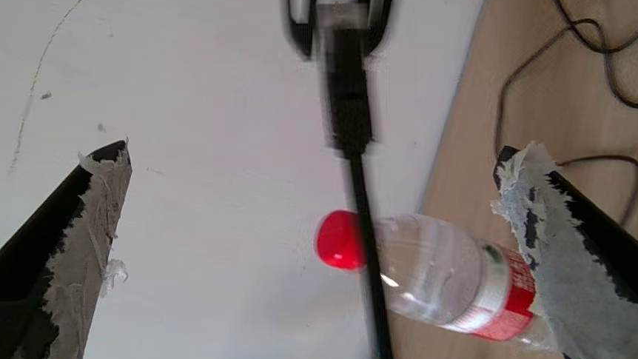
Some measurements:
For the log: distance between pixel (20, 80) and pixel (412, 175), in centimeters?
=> 38.4 centimeters
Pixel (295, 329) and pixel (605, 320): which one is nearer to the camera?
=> pixel (605, 320)
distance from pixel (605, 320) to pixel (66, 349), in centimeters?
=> 8.9 centimeters
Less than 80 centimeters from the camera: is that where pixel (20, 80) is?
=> yes
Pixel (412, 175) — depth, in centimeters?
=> 53.0 centimeters
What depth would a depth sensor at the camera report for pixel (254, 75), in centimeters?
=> 43.7 centimeters
